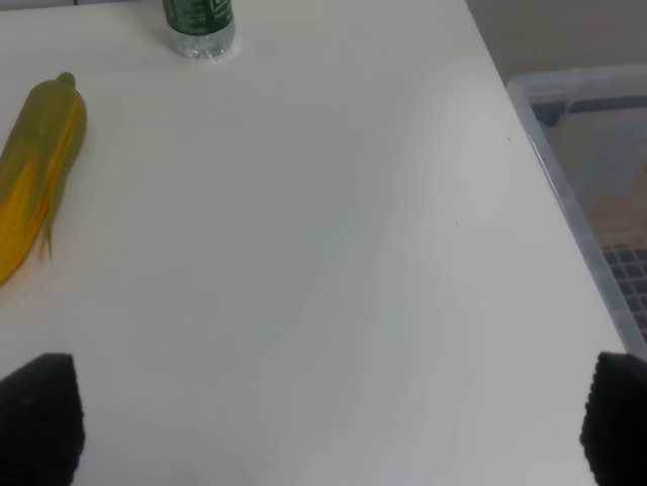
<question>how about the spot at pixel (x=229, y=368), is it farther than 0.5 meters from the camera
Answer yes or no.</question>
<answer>no</answer>
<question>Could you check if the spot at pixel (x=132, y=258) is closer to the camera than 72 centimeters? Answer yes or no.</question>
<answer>yes</answer>
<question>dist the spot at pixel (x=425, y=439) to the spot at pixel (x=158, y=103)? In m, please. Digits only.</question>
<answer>0.357</answer>
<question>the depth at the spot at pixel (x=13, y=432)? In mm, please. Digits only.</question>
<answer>95</answer>
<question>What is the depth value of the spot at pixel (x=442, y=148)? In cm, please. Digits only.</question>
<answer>51.4</answer>
